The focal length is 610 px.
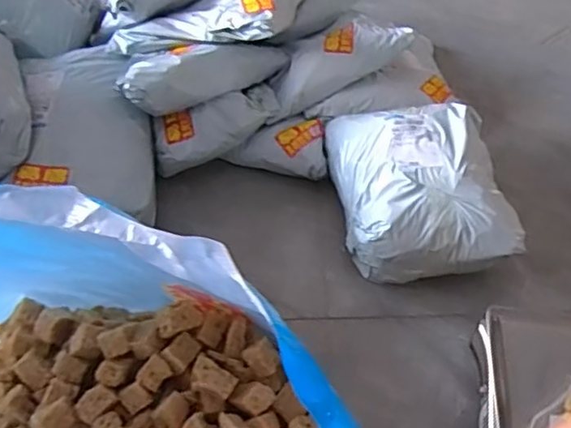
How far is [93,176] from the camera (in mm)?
1005

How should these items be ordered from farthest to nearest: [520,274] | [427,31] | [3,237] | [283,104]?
[427,31] → [283,104] → [520,274] → [3,237]

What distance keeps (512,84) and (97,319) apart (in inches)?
43.51

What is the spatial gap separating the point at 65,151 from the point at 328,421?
84.8cm

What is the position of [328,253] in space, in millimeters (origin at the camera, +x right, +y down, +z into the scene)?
(75, 69, 1064)

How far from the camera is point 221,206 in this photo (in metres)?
1.131

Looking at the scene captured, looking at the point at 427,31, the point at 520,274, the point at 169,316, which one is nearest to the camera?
the point at 169,316

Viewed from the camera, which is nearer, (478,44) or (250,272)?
(250,272)

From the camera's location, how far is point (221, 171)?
1127 millimetres

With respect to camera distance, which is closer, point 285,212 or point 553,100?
point 285,212

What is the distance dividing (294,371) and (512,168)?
40.50 inches

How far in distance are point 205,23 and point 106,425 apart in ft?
2.672

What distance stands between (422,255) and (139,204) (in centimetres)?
46.9

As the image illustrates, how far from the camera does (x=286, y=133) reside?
1093 mm

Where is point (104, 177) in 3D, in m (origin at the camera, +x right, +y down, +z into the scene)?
(-0.304, -0.060, 1.012)

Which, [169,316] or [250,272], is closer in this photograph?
[169,316]

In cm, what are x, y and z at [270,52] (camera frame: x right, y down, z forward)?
(-2.8, -30.0, 112.4)

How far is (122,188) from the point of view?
39.99 inches

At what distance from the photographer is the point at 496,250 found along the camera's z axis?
0.911 metres

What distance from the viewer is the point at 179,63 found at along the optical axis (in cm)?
100.6

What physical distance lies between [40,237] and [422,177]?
0.656m

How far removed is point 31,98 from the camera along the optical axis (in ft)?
3.256

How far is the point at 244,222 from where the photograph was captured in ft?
3.721
